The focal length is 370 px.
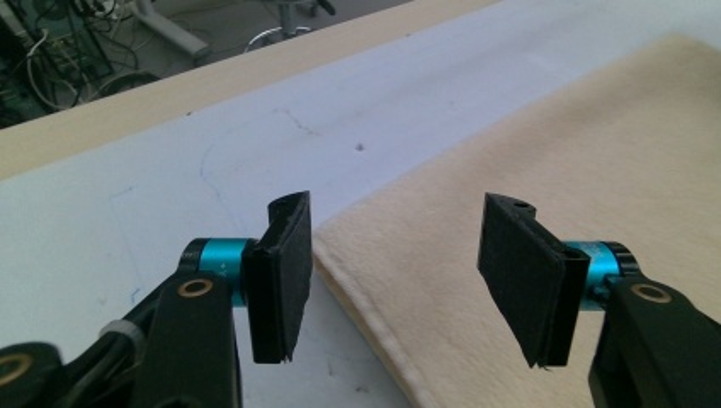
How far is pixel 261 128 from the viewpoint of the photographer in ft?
0.821

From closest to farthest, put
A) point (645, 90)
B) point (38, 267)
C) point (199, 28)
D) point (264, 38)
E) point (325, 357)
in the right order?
point (325, 357)
point (38, 267)
point (645, 90)
point (264, 38)
point (199, 28)

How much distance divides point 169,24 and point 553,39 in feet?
4.923

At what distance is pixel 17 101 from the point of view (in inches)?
42.97

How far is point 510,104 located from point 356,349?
212 mm

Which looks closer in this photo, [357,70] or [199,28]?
[357,70]

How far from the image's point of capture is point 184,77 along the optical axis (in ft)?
1.024

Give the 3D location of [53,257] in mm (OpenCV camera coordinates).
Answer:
(-158, 27, 188)

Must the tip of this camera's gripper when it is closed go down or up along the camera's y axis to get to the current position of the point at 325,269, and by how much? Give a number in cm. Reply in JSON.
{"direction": "down", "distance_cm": 2.4}

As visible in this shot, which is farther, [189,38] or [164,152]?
[189,38]

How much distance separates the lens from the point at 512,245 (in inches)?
3.51

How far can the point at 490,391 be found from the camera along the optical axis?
15.7cm

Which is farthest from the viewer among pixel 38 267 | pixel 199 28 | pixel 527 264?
pixel 199 28

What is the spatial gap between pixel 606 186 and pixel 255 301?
233mm

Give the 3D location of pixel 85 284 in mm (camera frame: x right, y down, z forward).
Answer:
(-135, 40, 180)

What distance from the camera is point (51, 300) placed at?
6.88 inches

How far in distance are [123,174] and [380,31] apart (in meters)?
0.251

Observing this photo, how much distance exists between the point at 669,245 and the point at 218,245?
9.15 inches

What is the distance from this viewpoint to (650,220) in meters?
0.211

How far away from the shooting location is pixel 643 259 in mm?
193

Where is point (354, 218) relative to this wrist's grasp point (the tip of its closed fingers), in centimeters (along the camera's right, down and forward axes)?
(-1.3, 0.0, 7.8)

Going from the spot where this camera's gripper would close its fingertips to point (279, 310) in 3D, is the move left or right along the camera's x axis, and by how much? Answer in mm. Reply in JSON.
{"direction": "left", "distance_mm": 26}

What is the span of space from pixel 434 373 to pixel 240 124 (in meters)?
0.194

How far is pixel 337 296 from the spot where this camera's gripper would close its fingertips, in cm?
7.3

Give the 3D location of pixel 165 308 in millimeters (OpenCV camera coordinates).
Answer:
(-33, 18, 63)

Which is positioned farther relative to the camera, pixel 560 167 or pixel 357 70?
pixel 357 70

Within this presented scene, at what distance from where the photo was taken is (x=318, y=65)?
0.309 meters
